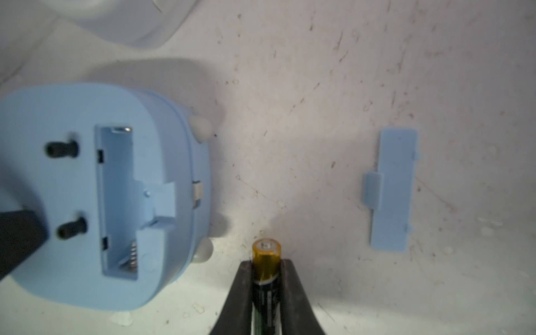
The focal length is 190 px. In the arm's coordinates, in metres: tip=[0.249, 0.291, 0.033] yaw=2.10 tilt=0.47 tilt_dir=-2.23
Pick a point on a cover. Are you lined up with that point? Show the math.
Cover: at (390, 191)
Spot straight below the gripper: (265, 270)
Gap right in the image: about 0.061 m
Gap up in the image: about 0.037 m
Image right, in the arm's axes = (cos(yaw), sin(yaw)) = (cos(2.10), sin(2.10)) = (-0.505, 0.863)
Image up, in the arm's axes = (-sin(yaw), cos(yaw)) = (-0.863, -0.505)
Move = gap right * image right + gap up * image up = 0.061 * (-0.505, 0.863) + 0.037 * (-0.863, -0.505) = (-0.063, 0.034) m
Target = tip + move = (0.249, 0.291) + (-0.063, 0.034) = (0.186, 0.325) m
Length of the move = sqrt((-0.063)^2 + 0.034^2) = 0.072 m
Lined up (within 0.02 m)? 0.072 >= 0.02, so no
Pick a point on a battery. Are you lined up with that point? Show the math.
Battery: at (265, 252)
Spot straight below the gripper: (265, 270)
Gap right in the image: about 0.002 m
Gap up in the image: about 0.013 m
Image right, in the arm's axes = (cos(yaw), sin(yaw)) = (cos(2.10), sin(2.10)) = (-0.505, 0.863)
Image up, in the arm's axes = (-sin(yaw), cos(yaw)) = (-0.863, -0.505)
Move = gap right * image right + gap up * image up = 0.002 * (-0.505, 0.863) + 0.013 * (-0.863, -0.505) = (-0.012, -0.005) m
Target = tip + move = (0.249, 0.291) + (-0.012, -0.005) = (0.237, 0.286) m
Length of the move = sqrt((-0.012)^2 + (-0.005)^2) = 0.013 m
Lined up (within 0.02 m)? 0.013 < 0.02, so yes
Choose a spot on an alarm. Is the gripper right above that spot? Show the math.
Alarm: at (101, 188)
Spot straight below the gripper: (265, 270)
Gap right in the image: about -0.062 m
Gap up in the image: about 0.041 m
Image right, in the arm's axes = (cos(yaw), sin(yaw)) = (cos(2.10), sin(2.10)) = (-0.505, 0.863)
Image up, in the arm's axes = (-sin(yaw), cos(yaw)) = (-0.863, -0.505)
Move = gap right * image right + gap up * image up = -0.062 * (-0.505, 0.863) + 0.041 * (-0.863, -0.505) = (-0.004, -0.074) m
Target = tip + move = (0.249, 0.291) + (-0.004, -0.074) = (0.245, 0.217) m
Length of the move = sqrt((-0.004)^2 + (-0.074)^2) = 0.074 m
Lined up (within 0.02 m)? 0.074 >= 0.02, so no
